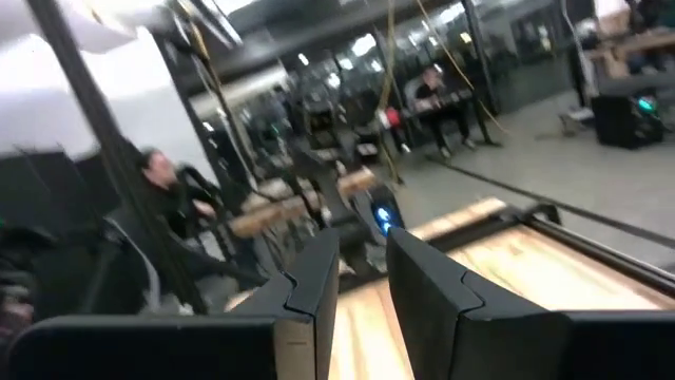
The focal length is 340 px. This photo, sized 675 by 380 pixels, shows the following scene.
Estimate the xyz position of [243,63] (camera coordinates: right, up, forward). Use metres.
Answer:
(-1.239, 1.672, 4.602)

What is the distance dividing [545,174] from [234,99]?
3782 mm

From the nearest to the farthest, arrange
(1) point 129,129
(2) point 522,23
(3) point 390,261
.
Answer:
(3) point 390,261 < (1) point 129,129 < (2) point 522,23

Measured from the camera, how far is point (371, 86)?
15.428 feet

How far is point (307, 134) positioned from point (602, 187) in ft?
9.282

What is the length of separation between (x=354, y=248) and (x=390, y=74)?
432.7 centimetres

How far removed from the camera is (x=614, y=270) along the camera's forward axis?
20.29 inches

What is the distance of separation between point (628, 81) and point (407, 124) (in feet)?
7.874

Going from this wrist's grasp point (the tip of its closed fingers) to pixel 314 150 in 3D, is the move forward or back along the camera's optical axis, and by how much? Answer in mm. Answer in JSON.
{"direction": "forward", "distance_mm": 419}

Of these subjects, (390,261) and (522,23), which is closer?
(390,261)

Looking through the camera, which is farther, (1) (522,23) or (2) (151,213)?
(1) (522,23)

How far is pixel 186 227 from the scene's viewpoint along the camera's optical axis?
2032 millimetres

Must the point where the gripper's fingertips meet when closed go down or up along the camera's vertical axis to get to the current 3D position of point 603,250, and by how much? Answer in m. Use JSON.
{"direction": "down", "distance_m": 0.082}

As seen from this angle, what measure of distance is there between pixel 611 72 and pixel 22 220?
5364mm

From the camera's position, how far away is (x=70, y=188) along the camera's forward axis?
2.974 meters

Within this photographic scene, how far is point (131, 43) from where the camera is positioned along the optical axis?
320.2 centimetres

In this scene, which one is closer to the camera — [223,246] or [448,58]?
[223,246]

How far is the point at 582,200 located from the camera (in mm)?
2458

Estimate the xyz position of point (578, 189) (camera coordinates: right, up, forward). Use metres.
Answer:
(1.887, -0.008, 2.640)

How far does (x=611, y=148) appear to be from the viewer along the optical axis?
3.150 m

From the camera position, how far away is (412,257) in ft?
0.271

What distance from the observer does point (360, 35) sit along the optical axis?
4.562m

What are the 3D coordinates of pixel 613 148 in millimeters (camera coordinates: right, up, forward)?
(2561, 369, 3130)

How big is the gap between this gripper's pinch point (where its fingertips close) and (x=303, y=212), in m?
1.658

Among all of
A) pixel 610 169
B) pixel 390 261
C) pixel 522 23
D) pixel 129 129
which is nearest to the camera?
pixel 390 261

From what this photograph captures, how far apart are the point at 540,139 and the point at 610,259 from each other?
13.840ft

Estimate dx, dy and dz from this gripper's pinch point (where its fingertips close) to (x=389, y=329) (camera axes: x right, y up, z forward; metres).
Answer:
(0.082, -0.221, 0.472)
